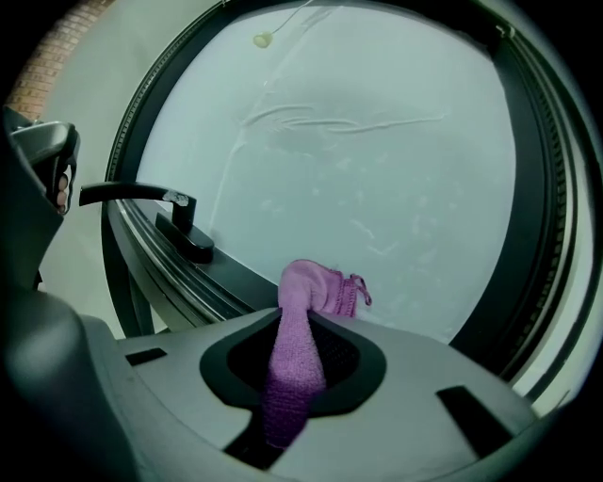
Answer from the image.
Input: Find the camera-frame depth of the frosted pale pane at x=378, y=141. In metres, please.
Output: I'd say 0.118 metres.
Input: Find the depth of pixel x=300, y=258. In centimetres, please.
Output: That's 15.1 centimetres.
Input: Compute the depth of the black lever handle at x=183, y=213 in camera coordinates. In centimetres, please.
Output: Somewhere near 13.0 centimetres.
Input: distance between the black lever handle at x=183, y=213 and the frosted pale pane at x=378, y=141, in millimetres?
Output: About 222 millimetres.
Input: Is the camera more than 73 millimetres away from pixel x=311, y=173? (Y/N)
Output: Y.
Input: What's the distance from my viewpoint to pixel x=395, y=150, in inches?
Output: It's 4.5 inches away.
